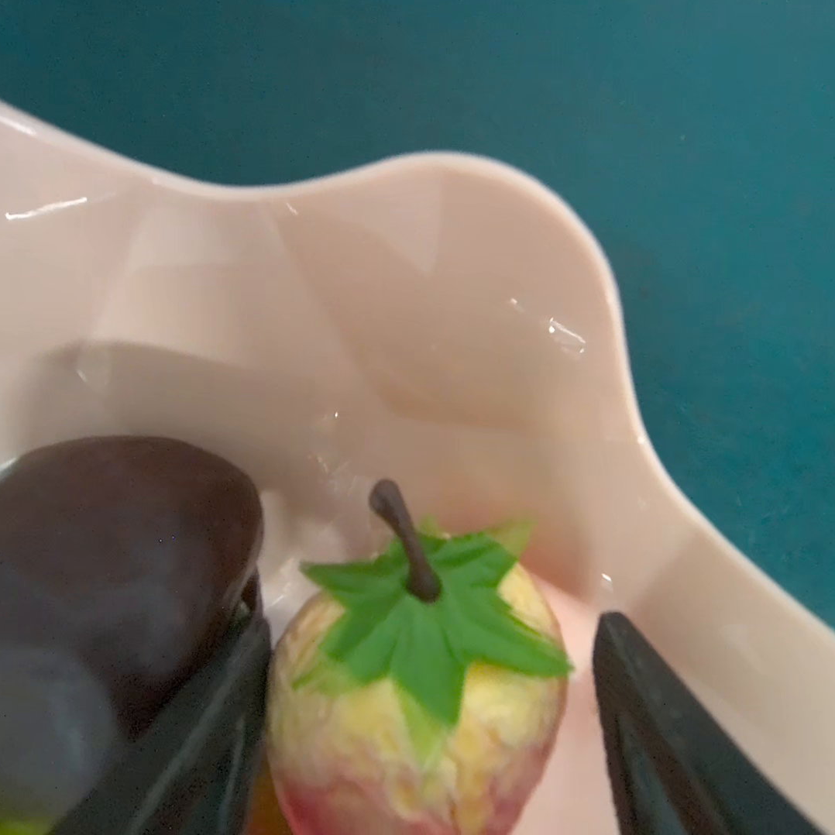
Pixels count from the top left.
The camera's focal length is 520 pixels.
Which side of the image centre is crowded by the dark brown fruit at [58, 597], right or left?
left
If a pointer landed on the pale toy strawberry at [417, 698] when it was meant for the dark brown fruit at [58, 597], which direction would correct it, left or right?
left
